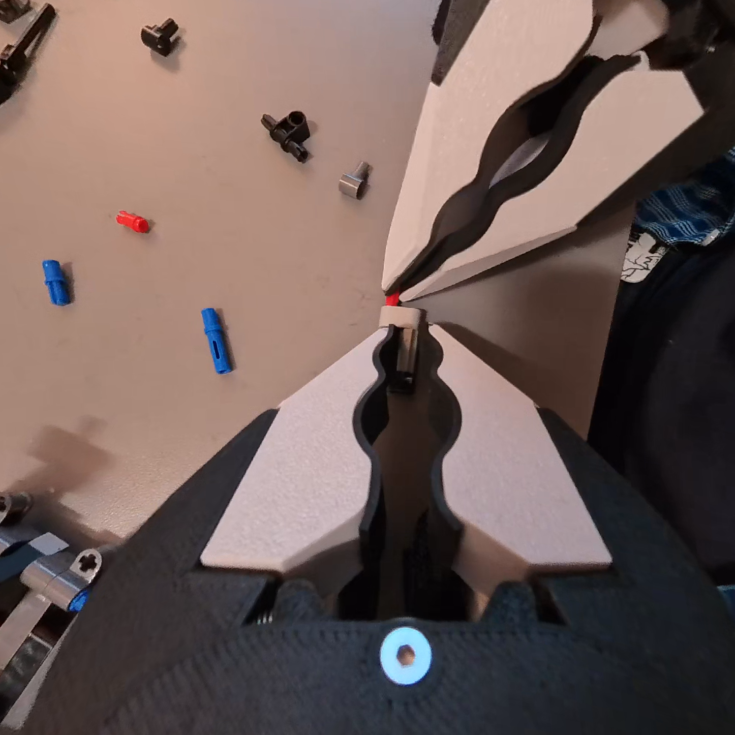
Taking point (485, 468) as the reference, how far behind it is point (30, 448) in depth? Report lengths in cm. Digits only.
7

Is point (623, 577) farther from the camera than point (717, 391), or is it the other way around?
point (717, 391)

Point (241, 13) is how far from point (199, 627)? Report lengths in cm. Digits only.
24

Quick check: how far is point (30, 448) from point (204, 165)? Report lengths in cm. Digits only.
12

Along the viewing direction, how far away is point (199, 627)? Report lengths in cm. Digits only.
6

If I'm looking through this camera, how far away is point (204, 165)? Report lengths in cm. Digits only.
17

